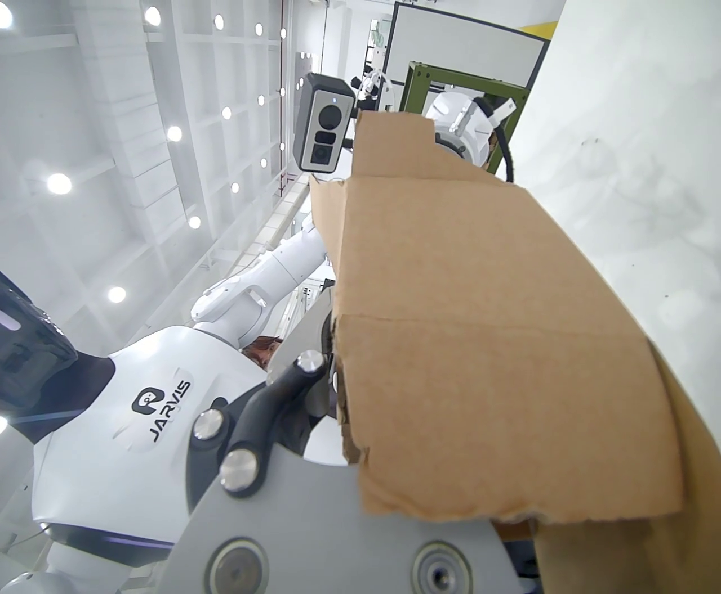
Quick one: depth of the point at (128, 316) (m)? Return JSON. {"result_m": 4.24}
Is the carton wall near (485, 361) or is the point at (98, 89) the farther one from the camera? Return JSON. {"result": "point at (98, 89)"}
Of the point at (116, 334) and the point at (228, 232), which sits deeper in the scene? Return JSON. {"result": "point at (228, 232)"}
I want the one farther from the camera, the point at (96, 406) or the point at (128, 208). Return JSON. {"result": "point at (128, 208)"}
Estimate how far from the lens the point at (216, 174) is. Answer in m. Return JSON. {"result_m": 5.38}
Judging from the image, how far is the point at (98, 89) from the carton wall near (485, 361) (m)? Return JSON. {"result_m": 5.29}
